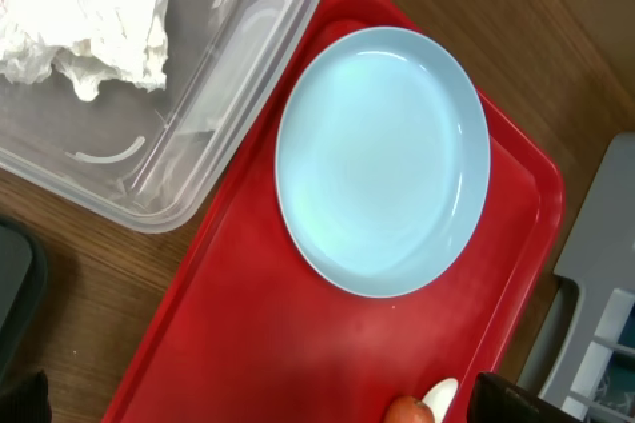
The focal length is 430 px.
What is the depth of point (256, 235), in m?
0.288
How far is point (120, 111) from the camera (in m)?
0.241
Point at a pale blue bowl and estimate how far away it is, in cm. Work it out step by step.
Location: (384, 139)
Edge pixels: (382, 28), (382, 296)
Span in the image = 296 - 28 = 268 px
Actual span ≈ 18.8 cm
Depth = focal length * actual span / span in the image = 430 * 18.8 / 268 = 30.2 cm
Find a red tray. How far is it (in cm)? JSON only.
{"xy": [278, 359], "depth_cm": 30.7}
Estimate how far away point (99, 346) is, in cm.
25.9
